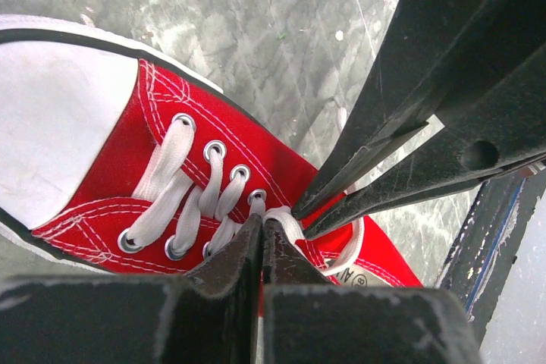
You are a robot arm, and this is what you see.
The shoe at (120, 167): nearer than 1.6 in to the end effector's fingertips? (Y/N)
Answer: N
